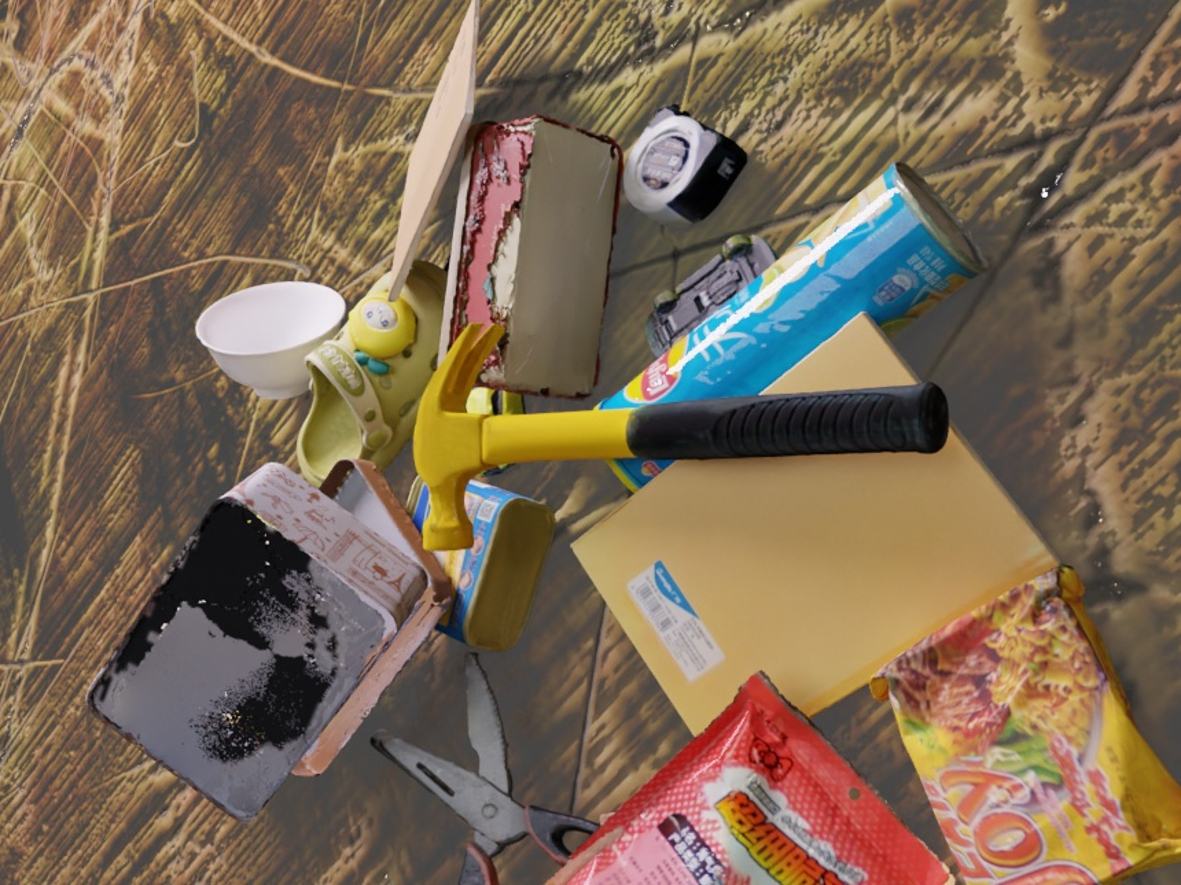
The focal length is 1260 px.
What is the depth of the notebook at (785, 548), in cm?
62.5
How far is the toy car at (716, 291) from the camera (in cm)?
71.6
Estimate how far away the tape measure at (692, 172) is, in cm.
76.9
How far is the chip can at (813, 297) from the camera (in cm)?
65.8
